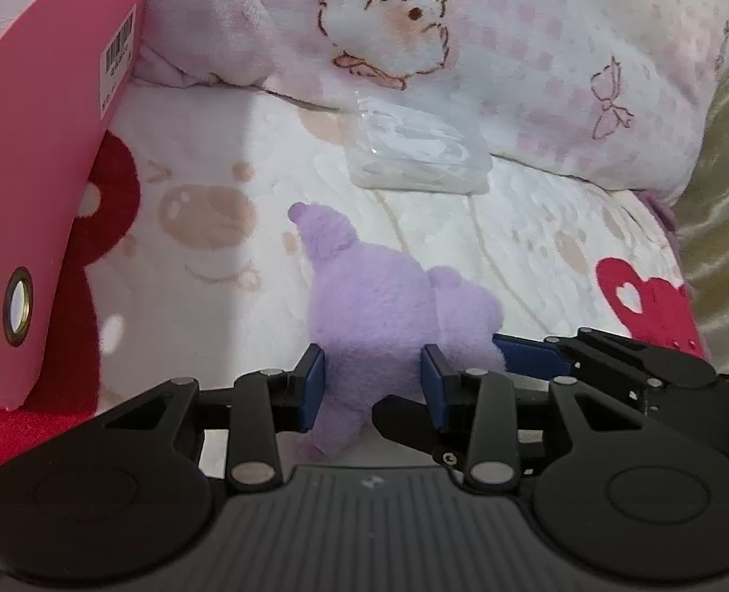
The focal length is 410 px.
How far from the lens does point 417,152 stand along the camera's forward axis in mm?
243

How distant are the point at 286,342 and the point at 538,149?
253mm

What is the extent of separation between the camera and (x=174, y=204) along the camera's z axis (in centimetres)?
18.3

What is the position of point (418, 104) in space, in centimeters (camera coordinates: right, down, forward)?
(3.9, -13.7, 26.9)

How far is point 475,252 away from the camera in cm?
25.4

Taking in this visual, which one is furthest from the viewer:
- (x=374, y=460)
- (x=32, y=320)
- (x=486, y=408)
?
(x=374, y=460)

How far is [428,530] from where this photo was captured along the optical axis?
51mm

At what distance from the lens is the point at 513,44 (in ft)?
0.821

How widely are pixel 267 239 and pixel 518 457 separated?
0.163 metres

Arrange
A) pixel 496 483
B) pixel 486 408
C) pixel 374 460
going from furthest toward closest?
1. pixel 374 460
2. pixel 486 408
3. pixel 496 483

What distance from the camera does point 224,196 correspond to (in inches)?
7.81

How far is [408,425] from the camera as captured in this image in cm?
14.1

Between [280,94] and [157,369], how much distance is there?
0.187m

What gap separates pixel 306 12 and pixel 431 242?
0.158m

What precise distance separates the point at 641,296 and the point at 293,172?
0.324m

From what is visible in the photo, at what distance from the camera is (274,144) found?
0.227m

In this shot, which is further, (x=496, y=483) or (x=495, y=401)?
(x=495, y=401)

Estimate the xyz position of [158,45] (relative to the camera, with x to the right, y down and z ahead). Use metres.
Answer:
(-0.122, -0.143, 0.183)

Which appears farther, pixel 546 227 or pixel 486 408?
pixel 546 227

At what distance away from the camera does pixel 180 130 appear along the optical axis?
20.3 centimetres

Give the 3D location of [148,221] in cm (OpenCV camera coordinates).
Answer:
(-10.4, -3.4, 17.3)

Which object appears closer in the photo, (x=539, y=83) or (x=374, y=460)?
(x=374, y=460)

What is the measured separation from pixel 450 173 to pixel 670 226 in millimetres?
341
